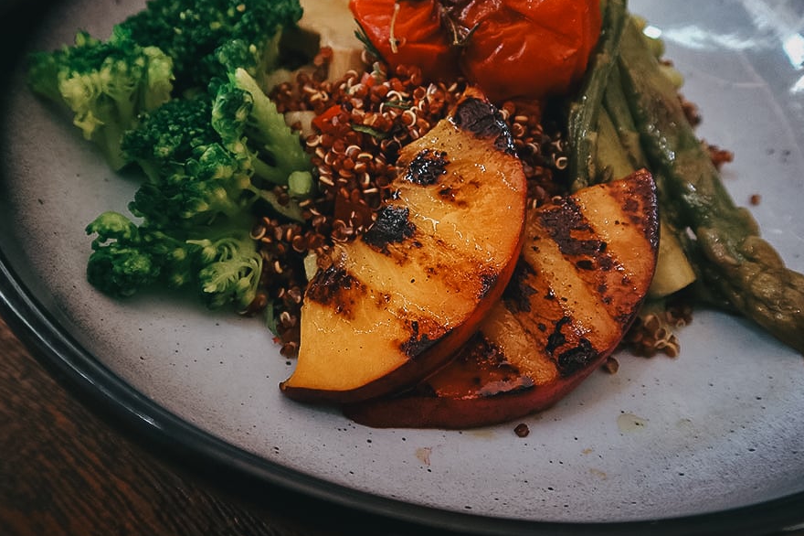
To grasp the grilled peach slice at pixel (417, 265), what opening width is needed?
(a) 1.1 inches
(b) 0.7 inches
(a)
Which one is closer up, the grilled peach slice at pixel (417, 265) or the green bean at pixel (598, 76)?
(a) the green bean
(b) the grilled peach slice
(b)
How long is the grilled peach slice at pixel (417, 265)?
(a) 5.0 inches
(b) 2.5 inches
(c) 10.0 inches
(b)
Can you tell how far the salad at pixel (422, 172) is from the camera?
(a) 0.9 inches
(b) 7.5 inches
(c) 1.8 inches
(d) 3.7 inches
(b)
